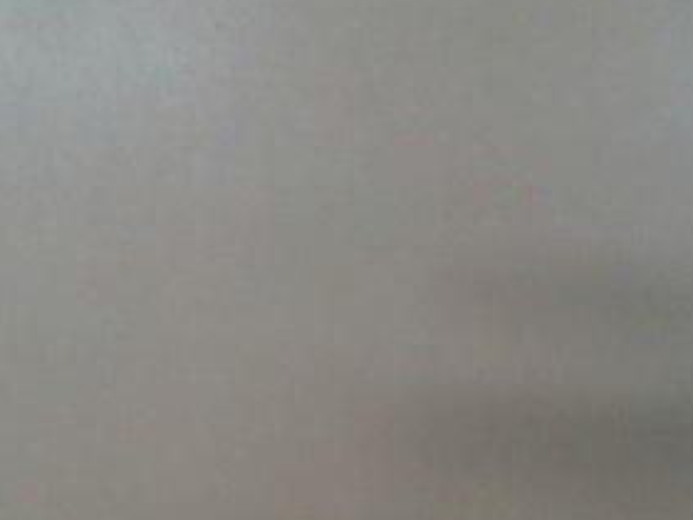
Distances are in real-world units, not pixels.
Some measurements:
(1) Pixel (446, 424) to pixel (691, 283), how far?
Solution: 170 mm
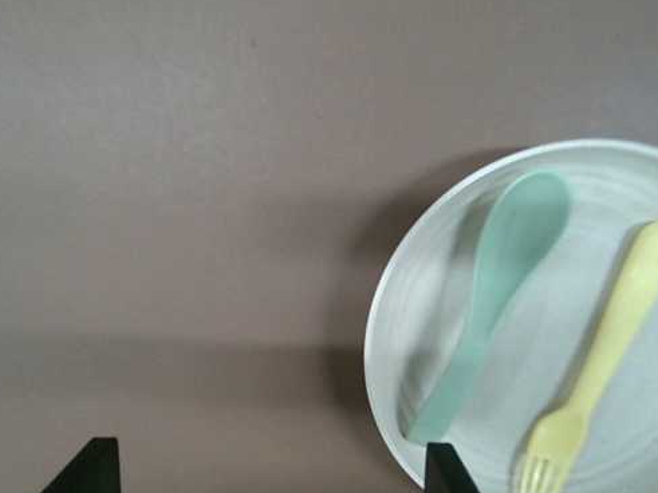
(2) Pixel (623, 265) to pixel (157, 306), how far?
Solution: 242 mm
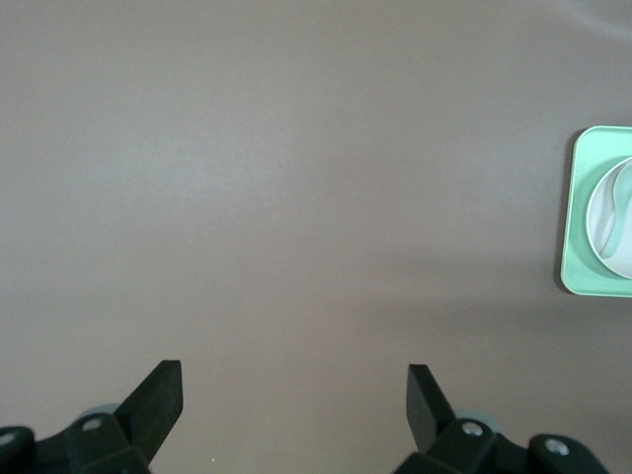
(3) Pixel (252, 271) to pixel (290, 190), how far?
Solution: 145 mm
